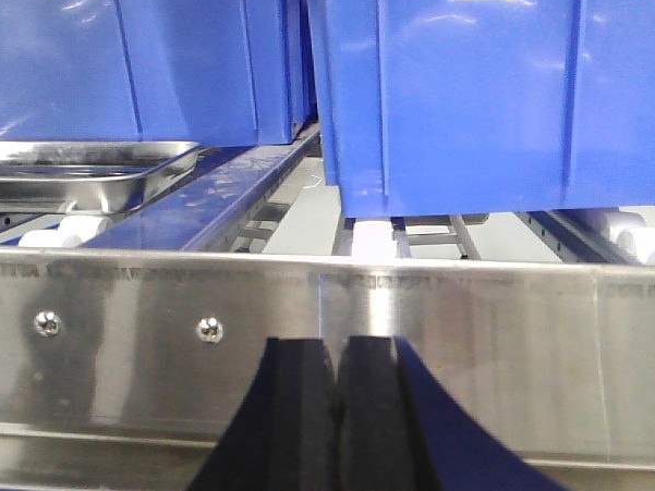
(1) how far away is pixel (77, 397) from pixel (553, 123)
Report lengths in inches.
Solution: around 10 in
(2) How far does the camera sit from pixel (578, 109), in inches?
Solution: around 11 in
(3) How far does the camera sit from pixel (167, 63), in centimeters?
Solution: around 44 cm
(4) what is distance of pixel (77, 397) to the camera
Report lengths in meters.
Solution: around 0.21 m
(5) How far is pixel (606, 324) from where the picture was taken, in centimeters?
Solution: around 19 cm
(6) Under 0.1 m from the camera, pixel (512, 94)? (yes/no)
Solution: no
